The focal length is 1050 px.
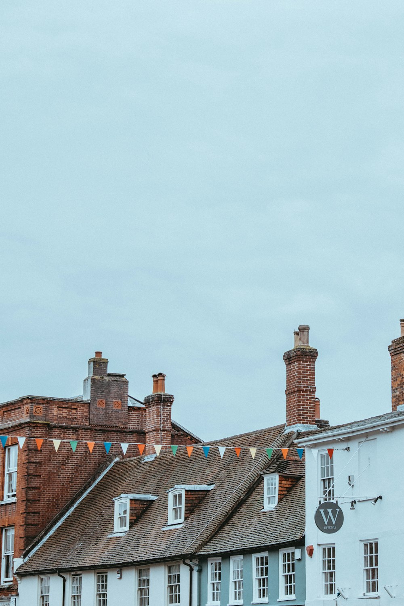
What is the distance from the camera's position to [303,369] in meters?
35.8

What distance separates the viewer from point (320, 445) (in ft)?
97.2

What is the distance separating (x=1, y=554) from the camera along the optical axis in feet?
144

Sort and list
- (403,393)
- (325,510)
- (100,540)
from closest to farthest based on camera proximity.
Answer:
(325,510) < (403,393) < (100,540)

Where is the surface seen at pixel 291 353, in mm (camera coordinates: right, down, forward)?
(3082, 1746, 36094)

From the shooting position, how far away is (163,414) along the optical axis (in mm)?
43875

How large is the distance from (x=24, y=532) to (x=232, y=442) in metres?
9.70

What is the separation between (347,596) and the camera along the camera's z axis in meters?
27.5

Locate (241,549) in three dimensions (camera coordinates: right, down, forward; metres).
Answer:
(1.17, 7.27, 30.98)

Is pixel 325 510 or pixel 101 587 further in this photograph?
pixel 101 587

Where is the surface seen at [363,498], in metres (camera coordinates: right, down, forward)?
(4.25, 5.15, 27.72)

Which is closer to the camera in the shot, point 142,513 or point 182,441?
point 142,513

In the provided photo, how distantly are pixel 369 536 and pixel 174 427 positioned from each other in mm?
21118

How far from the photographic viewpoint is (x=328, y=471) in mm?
29453

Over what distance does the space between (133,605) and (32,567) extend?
651 cm

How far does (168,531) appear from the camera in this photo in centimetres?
3581

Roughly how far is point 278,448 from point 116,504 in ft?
25.0

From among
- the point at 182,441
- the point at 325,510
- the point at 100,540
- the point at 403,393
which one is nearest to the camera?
the point at 325,510

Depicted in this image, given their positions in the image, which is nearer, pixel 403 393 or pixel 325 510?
pixel 325 510

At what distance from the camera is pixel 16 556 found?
42.4 m

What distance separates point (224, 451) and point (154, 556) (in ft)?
19.0

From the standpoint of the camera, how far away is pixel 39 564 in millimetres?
40406

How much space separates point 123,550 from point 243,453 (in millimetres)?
5410
